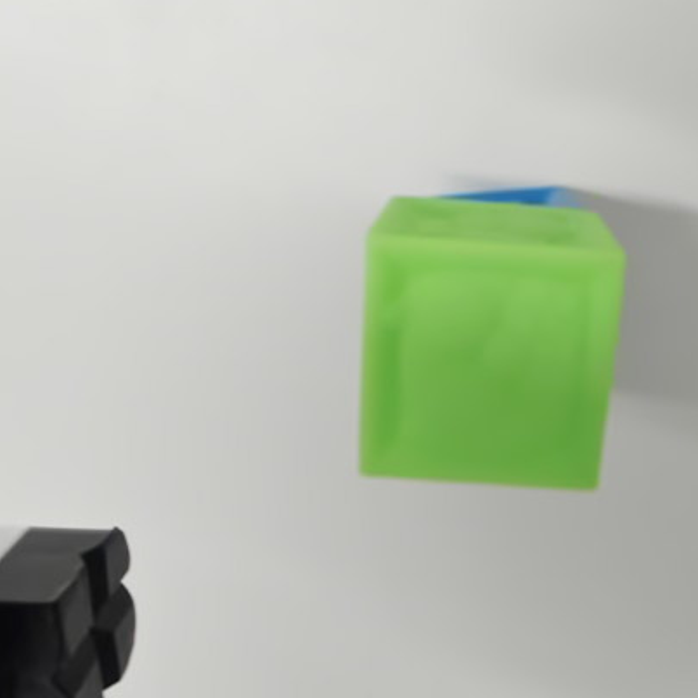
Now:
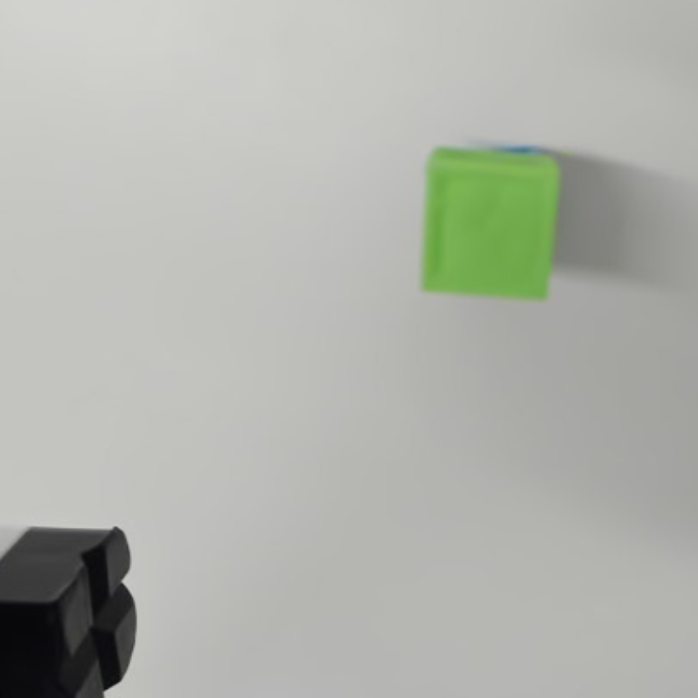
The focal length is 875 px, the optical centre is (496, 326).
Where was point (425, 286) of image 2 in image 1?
[368, 473]
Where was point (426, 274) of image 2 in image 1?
[368, 455]
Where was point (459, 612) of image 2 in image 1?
out of view
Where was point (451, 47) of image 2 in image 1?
[415, 25]
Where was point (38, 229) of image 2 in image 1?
out of view
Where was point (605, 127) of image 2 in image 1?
[673, 154]
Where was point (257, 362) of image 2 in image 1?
[119, 534]
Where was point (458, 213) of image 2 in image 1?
[427, 339]
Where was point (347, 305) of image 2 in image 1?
[259, 444]
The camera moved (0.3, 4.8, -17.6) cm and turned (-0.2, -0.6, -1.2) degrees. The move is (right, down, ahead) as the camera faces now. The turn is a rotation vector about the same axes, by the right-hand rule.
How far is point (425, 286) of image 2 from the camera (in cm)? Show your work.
In image 1: (368, 473)
Lens distortion: small
Corrected for the turn = (368, 473) rotated by (0.2, 0.6, 1.2) degrees = (374, 467)
Parallax in y = 467 − 286 = 181 px
Pixels from centre = 467 − 326 = 141 px
Depth = (focal length × move down − pixels from centre × move ahead) ÷ parallax = (875 × 4.8 − 141 × (-17.6)) ÷ 181 = (4200 − (-2481.6)) ÷ 181 = 6681.6 ÷ 181 = 36.9 cm
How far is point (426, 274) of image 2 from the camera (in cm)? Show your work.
In image 1: (368, 455)
Lens distortion: small
Corrected for the turn = (368, 455) rotated by (0.2, 0.6, 1.2) degrees = (375, 449)
Parallax in y = 449 − 274 = 175 px
Pixels from centre = 449 − 326 = 123 px
Depth = (focal length × move down − pixels from centre × move ahead) ÷ parallax = (875 × 4.8 − 123 × (-17.6)) ÷ 175 = (4200 − (-2164.8)) ÷ 175 = 6364.8 ÷ 175 = 36.4 cm
